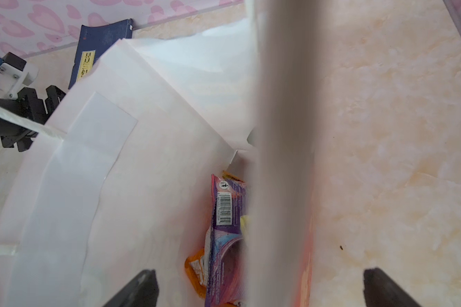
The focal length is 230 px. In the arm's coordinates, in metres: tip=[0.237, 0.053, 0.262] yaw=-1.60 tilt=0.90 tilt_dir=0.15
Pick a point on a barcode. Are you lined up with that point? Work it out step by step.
Barcode: pixel (224, 197)
Spot straight below the gripper: (296, 264)
Offset right in the picture ≈ -0.072 m
Offset up in the picture ≈ 0.070 m
Picture right, in the arm's axes = (cos(yaw), sin(yaw)) = (cos(-1.60), sin(-1.60)) = (-0.029, -1.000)
Picture up, in the arm's axes = (-sin(yaw), cos(yaw)) = (1.000, -0.029)
Move = offset right × picture right + offset up × picture up = -0.072 × (-0.029, -1.000) + 0.070 × (1.000, -0.029) = (0.072, 0.070) m
New position = tip + move = (0.237, 0.053) + (0.072, 0.070) = (0.309, 0.123) m
Length of the move = √(0.072² + 0.070²) = 0.100 m
Lined up (within 0.02 m)? 0.100 ≥ 0.02, so no
